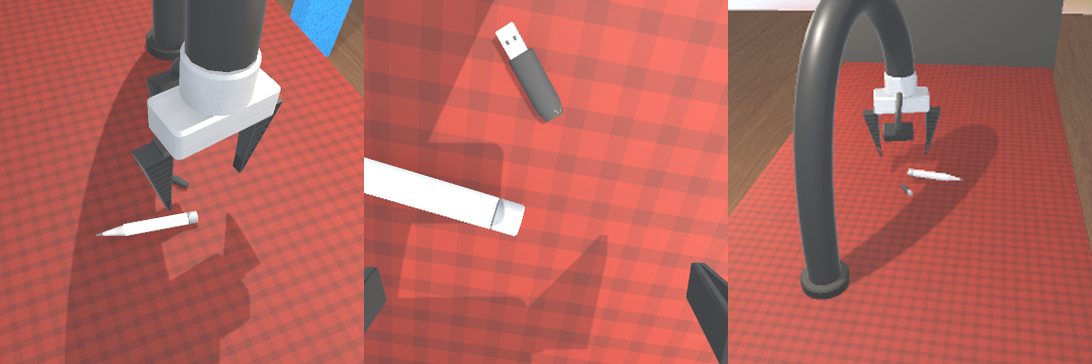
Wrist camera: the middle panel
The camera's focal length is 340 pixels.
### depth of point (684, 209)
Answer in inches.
Point (684, 209) sits about 6.8 in away.

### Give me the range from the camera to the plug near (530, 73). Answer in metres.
0.139 m.

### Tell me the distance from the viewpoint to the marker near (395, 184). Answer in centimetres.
It's 15.5 cm away.

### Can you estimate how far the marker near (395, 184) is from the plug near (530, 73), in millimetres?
My estimate is 80 mm.

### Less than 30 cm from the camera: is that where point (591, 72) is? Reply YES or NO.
YES

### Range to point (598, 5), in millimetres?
It's roughly 137 mm from the lens.

